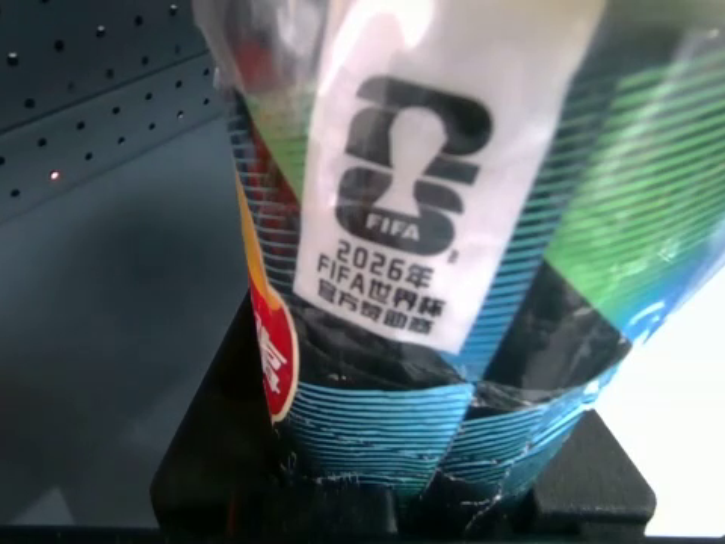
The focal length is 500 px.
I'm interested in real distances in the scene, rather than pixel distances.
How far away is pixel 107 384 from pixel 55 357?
0.03 metres

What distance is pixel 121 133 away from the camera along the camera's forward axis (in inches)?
12.40

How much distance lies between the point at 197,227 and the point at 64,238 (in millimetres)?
77

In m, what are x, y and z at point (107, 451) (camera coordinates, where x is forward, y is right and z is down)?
(0.216, -0.115, 0.081)

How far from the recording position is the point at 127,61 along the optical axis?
0.29 metres

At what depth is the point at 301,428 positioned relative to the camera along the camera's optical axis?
0.06 m

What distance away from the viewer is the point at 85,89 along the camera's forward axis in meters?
0.28

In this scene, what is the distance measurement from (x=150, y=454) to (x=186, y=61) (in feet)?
0.82

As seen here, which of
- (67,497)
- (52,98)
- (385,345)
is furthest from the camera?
(52,98)

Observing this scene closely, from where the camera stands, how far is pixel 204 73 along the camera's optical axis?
350mm

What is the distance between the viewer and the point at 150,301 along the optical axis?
0.27 metres

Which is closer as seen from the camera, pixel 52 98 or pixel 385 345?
pixel 385 345

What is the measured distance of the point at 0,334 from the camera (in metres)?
0.24

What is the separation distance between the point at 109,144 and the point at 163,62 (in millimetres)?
63

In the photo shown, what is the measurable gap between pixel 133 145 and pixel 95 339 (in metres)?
0.14

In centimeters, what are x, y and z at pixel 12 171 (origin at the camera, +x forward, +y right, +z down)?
(26.6, -19.5, -5.6)

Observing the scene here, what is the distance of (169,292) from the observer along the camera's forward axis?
27.8 centimetres

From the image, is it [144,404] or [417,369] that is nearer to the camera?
[417,369]

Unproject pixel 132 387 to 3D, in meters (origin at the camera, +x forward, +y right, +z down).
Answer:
(0.238, -0.113, 0.057)

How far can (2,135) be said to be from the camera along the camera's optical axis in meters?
0.25

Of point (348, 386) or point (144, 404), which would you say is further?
point (144, 404)

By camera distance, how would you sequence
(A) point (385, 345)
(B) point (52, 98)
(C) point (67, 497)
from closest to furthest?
(A) point (385, 345) < (C) point (67, 497) < (B) point (52, 98)

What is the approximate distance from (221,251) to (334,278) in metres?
0.27
